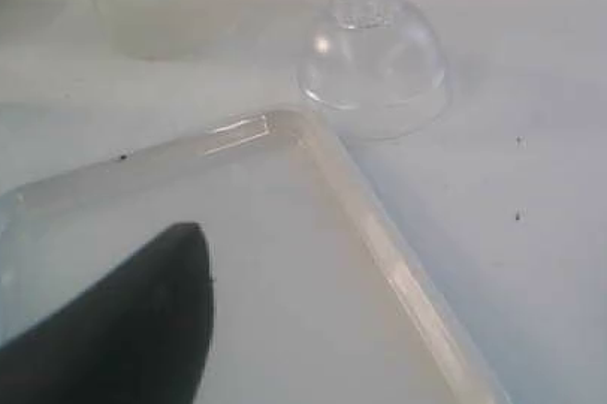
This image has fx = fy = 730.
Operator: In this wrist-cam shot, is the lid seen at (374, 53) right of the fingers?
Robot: no
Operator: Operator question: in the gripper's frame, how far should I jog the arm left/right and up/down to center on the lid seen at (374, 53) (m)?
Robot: left by 0.02 m, then down by 0.04 m
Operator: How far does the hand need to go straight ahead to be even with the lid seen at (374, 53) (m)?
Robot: 0.28 m
